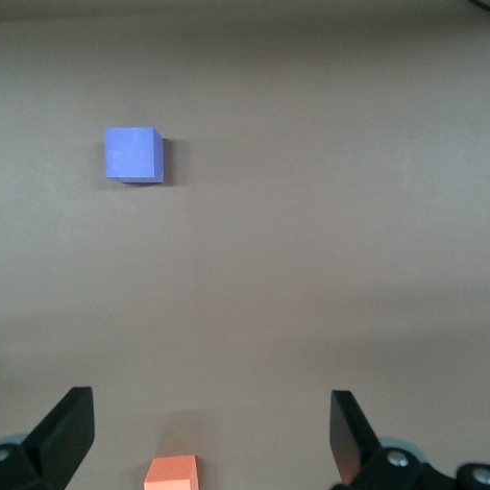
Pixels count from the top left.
- Judging by the image, how wide do you think the purple block @ (132, 155) is (m)? A rough figure will do. Answer in JSON.
- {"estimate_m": 0.07}
- How distant is the orange block @ (172, 479) from the purple block @ (132, 155) (m)? A rough figure will do. Answer in JSON.
- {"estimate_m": 0.42}
- Depth estimate for the purple block @ (132, 155), please. (in m) A rough figure will do. Answer in JSON.
- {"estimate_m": 0.48}
